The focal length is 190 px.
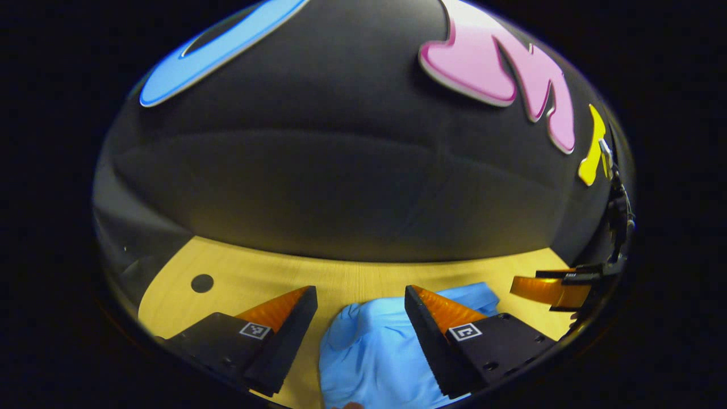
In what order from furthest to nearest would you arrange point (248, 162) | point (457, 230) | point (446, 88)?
1. point (457, 230)
2. point (248, 162)
3. point (446, 88)

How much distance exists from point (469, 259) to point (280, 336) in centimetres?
38.6

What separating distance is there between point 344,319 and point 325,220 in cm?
16.4

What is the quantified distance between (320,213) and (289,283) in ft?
0.534

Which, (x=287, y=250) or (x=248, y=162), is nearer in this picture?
(x=248, y=162)

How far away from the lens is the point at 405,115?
0.126 meters

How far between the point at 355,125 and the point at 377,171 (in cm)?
5.3

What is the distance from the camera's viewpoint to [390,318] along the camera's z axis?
0.214 metres

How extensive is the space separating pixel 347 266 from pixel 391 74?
321mm

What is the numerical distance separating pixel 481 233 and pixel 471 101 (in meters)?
0.229

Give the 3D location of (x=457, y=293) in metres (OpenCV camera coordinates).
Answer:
(0.160, 0.171, 0.264)

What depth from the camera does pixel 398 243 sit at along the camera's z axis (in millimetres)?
259

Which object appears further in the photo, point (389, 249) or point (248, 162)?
point (389, 249)

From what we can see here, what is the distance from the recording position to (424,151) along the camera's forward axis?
15.1 centimetres

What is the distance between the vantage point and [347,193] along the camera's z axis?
18.3 centimetres

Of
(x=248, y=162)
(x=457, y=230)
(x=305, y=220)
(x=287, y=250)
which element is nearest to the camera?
(x=248, y=162)

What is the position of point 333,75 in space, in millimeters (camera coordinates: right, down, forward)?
(-25, -111, 99)

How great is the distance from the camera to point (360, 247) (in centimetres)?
26.4

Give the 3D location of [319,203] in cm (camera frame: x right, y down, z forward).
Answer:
(-5.1, -0.6, 19.2)

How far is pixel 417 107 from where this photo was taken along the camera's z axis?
4.78 inches

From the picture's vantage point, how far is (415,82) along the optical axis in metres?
0.105

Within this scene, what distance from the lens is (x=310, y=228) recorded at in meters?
0.225

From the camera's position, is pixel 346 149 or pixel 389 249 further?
pixel 389 249
